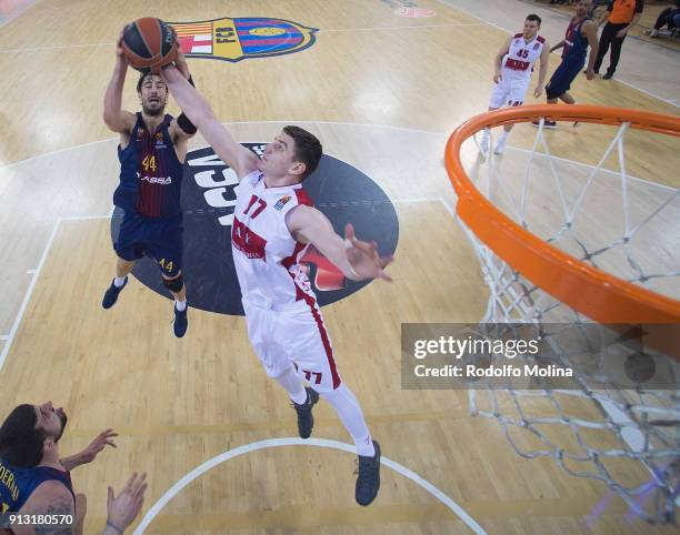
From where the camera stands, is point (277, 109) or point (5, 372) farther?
point (277, 109)

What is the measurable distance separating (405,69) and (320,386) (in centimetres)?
843

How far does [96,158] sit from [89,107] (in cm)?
194

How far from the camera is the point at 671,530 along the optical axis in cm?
278

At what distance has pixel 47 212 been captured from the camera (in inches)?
209

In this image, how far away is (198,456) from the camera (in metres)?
3.13

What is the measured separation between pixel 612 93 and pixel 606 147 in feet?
8.14

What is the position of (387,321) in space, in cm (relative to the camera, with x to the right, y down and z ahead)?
(40, 46, 416)

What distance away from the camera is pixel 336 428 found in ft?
10.9

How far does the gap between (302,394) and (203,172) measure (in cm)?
371

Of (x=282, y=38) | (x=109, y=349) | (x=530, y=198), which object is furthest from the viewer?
(x=282, y=38)

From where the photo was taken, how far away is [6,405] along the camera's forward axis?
11.1ft

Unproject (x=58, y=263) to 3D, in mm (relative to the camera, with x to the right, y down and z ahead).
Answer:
(-2691, -37, 4660)

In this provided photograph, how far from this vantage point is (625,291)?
66.5 inches

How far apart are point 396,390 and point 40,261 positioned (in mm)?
3588

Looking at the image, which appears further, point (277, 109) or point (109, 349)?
point (277, 109)

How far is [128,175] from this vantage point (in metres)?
3.46

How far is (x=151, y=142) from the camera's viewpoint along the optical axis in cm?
327

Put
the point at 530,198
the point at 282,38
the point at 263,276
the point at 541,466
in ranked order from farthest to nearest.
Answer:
the point at 282,38 > the point at 530,198 > the point at 541,466 > the point at 263,276

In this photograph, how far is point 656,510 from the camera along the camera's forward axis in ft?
8.02

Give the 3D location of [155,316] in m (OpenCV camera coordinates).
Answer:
(-1.57, 0.42, 4.14)

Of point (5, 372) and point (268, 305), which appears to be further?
point (5, 372)

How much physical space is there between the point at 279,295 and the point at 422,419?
1511 millimetres
